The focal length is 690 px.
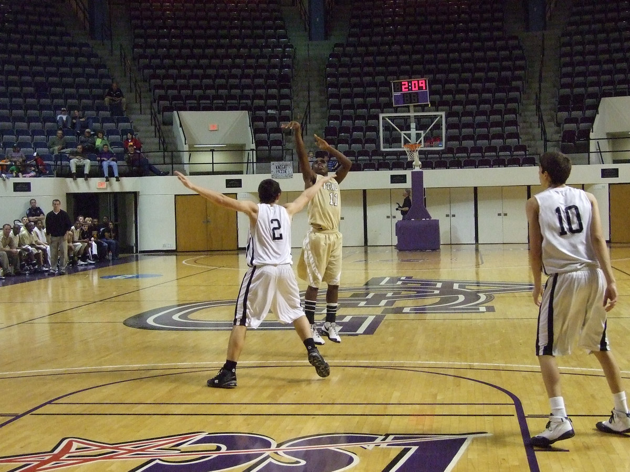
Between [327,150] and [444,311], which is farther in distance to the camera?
[444,311]

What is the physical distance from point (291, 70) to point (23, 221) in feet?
47.8

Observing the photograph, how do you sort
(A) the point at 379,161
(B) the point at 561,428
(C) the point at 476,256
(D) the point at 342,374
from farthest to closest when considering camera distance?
(A) the point at 379,161, (C) the point at 476,256, (D) the point at 342,374, (B) the point at 561,428

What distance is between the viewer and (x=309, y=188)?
20.0 feet

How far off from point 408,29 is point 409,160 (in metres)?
10.1

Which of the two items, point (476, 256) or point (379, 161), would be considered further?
point (379, 161)

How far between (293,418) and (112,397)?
1523 mm

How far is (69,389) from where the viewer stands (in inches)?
214

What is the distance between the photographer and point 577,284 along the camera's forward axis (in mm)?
3812

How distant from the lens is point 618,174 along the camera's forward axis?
74.8ft

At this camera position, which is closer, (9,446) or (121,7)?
(9,446)

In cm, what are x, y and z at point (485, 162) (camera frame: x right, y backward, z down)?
(578, -2338, -249)

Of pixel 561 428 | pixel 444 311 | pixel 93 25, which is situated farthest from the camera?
pixel 93 25

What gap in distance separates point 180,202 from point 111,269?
7.25 metres

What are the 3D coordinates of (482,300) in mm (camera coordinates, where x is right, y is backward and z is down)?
(2377, -9828, 914)

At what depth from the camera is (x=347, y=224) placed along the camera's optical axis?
81.0 ft

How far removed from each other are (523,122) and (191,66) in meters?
13.1

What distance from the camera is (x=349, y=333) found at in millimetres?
7523

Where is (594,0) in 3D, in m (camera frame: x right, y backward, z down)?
(11.72, -29.03, -9.89)

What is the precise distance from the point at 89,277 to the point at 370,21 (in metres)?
19.5

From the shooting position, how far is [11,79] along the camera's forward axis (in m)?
24.8

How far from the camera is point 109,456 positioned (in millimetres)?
3805

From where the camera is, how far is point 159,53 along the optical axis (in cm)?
2827
